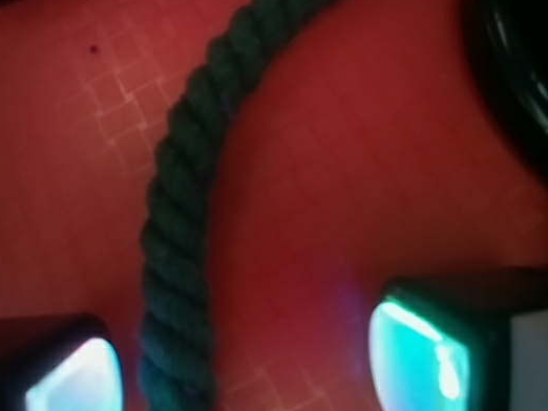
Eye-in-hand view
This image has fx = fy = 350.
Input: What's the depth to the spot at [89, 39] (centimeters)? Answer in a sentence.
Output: The spot at [89, 39] appears at a camera distance of 6.1 cm.
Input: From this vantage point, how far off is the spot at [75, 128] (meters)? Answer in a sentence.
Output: Seen from the camera, the spot at [75, 128] lies at a depth of 0.059 m.
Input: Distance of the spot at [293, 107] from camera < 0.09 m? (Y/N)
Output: Y
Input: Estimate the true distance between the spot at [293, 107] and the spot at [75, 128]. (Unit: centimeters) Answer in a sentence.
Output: The distance separating the spot at [293, 107] and the spot at [75, 128] is roughly 3.9 cm.
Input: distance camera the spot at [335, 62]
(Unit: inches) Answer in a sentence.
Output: The camera is separated from the spot at [335, 62] by 2.4 in.
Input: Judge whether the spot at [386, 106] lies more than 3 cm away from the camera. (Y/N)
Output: Y
